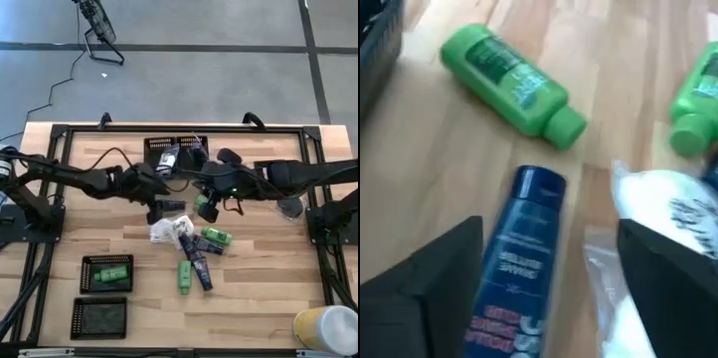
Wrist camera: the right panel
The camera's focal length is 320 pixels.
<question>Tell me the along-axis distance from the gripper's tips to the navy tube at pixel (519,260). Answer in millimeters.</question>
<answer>Roughly 29 millimeters ahead of the tips.</answer>
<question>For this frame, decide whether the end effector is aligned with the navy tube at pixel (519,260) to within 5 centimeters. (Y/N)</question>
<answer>Y.</answer>
